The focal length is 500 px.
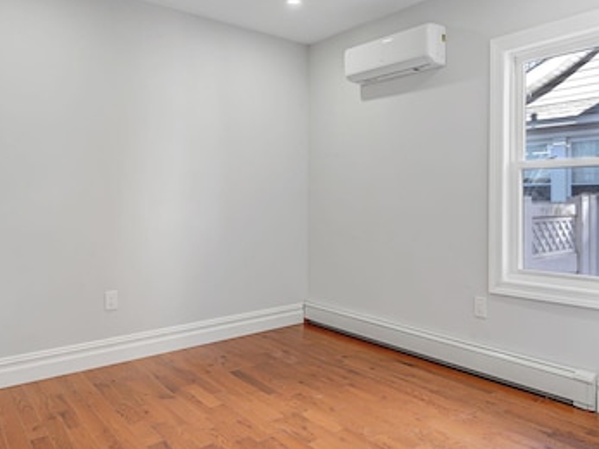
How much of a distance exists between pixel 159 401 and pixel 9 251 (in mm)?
1267

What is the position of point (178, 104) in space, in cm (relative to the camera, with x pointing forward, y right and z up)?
(364, -88, 89)

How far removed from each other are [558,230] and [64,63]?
3.20 metres

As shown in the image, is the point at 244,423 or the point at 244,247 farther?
the point at 244,247

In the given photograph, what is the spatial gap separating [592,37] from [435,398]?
7.01 ft

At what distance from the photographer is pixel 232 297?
4018 mm

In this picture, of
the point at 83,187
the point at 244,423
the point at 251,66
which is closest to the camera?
the point at 244,423

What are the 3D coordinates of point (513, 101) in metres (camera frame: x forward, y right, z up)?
(2.94, 1.32, 0.76)

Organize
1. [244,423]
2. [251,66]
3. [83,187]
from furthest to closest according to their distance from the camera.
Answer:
1. [251,66]
2. [83,187]
3. [244,423]

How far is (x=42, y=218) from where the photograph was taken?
10.3ft

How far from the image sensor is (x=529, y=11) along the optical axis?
2.75 metres

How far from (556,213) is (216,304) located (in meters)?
2.51

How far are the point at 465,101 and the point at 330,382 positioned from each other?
1.96m

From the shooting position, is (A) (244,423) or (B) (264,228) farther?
(B) (264,228)

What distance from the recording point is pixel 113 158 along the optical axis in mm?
3367

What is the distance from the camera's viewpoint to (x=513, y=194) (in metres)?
2.95

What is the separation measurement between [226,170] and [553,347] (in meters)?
2.58

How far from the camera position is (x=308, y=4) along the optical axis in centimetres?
344

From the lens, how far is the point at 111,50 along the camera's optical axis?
3323mm

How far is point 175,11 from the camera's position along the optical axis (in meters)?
3.58

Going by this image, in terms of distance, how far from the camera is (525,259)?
2.97 meters

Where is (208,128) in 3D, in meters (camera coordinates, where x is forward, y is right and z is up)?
(3.81, -0.69, 0.74)

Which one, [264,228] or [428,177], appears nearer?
[428,177]
